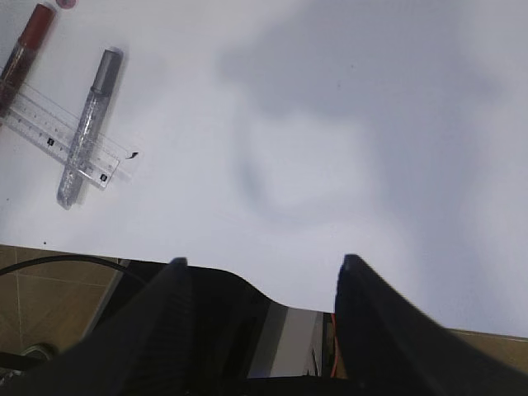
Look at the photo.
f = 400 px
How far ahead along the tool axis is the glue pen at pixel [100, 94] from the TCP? 8.2 inches
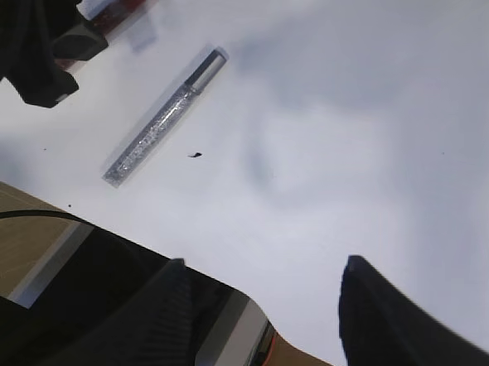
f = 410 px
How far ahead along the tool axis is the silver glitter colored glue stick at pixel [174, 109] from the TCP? 7.6 inches
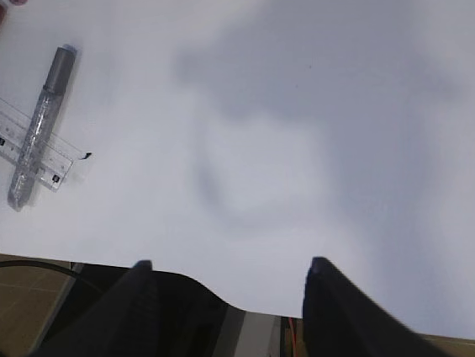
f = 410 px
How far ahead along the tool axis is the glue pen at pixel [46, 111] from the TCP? 8.1 inches
